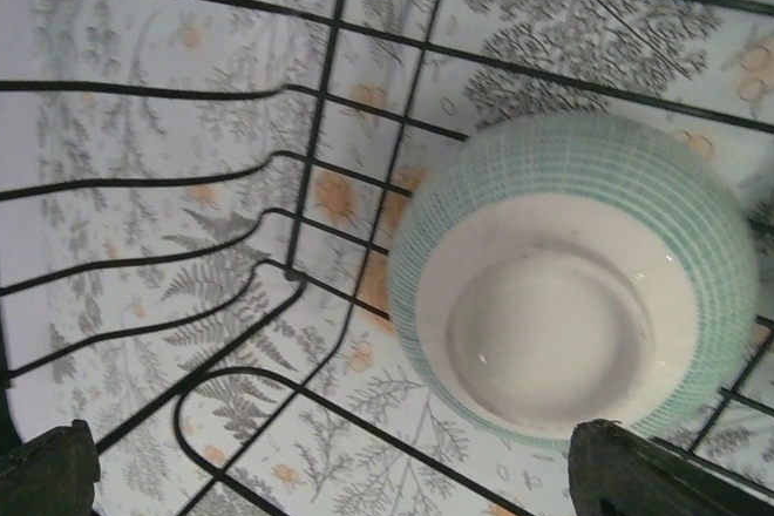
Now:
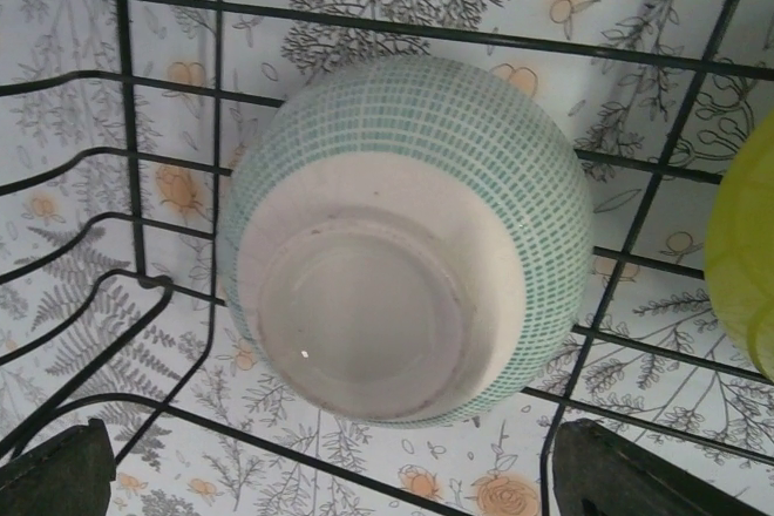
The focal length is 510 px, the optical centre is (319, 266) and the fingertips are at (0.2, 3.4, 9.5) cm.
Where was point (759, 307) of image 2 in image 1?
out of view
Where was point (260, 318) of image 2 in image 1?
[450, 323]
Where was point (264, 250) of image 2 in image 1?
[460, 265]
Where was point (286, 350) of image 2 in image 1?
[465, 355]
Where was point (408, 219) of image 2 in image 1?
[604, 259]
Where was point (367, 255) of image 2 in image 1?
[564, 284]
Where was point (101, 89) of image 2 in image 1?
[284, 99]
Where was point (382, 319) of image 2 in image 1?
[565, 341]
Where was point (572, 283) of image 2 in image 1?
[740, 342]
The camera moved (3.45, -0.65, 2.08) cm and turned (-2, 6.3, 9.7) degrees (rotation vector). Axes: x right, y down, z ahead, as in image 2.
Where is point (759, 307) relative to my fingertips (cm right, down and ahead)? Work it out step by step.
Match in image 1: out of view, so can't triangulate
Depth ~ 11.6 cm
Right of the camera ~ 10.2 cm
Down from the camera ~ 1.0 cm
From the fingertips = (right, down, depth) - fingertips = (10.2, 1.0, 11.6) - (0.2, 3.4, 9.5) = (10.0, -2.4, 2.1) cm
Between the fingers? no
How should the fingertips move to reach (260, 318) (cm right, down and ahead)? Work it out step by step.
Match in image 1: (450, 323)
Lens distortion: small
Corrected for the turn = (450, 323) rotated by (2, -6.3, -9.7) degrees = (398, 286)
Disparity in x = 398 - 260 = 138 px
Pixels from centre = 398 - 319 = 79 px
Depth = (focal length * move right - pixels from centre * move ahead) / disparity = (510 * 3.45 - 79 * 2.08) / 138 = (1759.5 - 164.32) / 138 = 1595.18 / 138 = 11.6 cm
Right of the camera = (x - centre x) * depth / focal length = (260 - 319) * 11.6 / 510 = -1.3 cm
Down from the camera = (y - centre y) * depth / focal length = (318 - 266) * 11.6 / 510 = 1.2 cm
From the fingertips = (right, down, depth) - fingertips = (-1.3, 1.2, 11.6) - (0.2, 3.4, 9.5) = (-1.5, -2.2, 2.1) cm
Between the fingers? no
